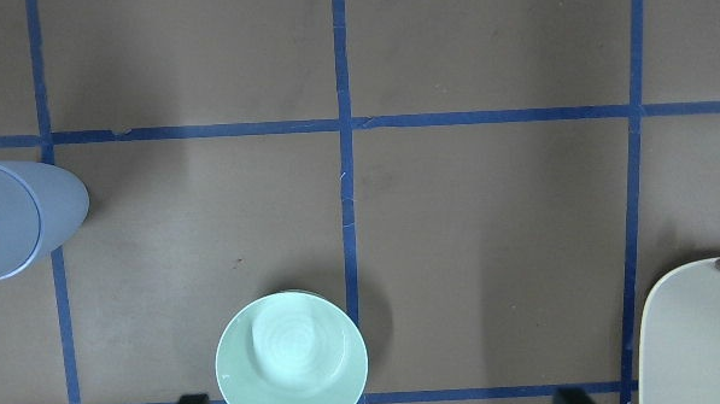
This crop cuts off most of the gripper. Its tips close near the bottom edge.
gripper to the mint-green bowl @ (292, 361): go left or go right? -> Left.
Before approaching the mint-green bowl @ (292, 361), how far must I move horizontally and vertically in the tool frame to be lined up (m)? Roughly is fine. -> 0.05 metres to the left / 0.12 metres down.
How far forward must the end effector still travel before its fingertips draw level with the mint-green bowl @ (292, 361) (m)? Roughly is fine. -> 0.31 metres.
